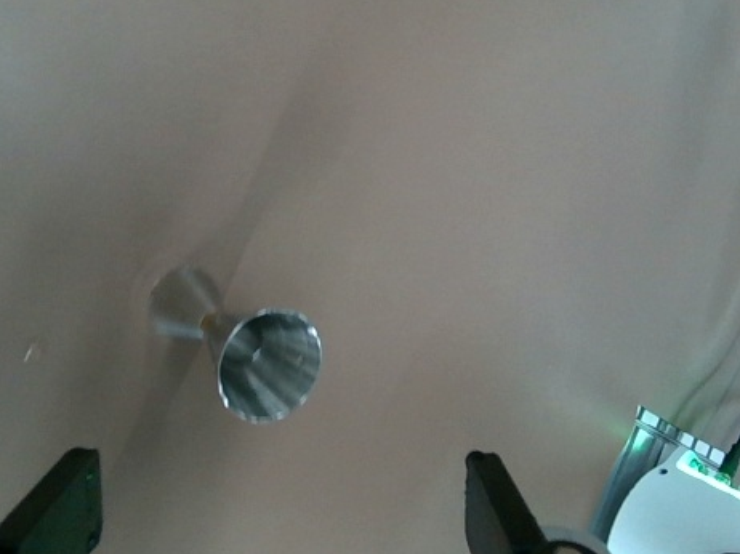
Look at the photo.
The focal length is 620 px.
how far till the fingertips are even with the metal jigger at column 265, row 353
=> 11.6 centimeters forward.
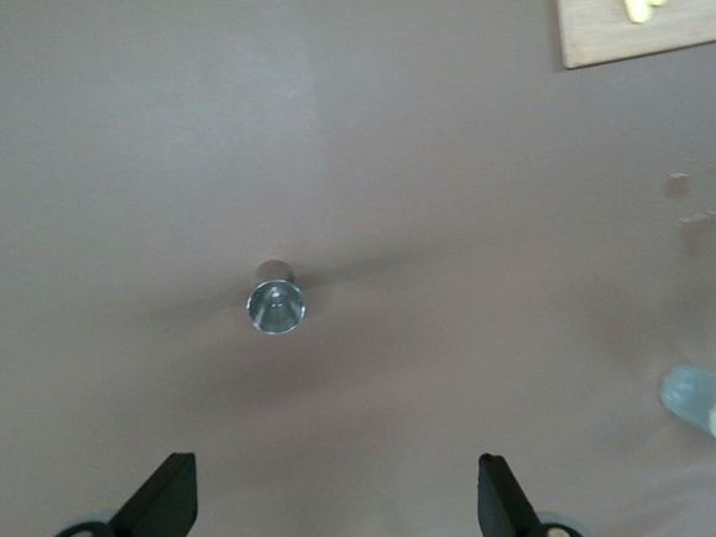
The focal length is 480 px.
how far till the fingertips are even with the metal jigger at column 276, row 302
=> 24.7 centimeters forward.
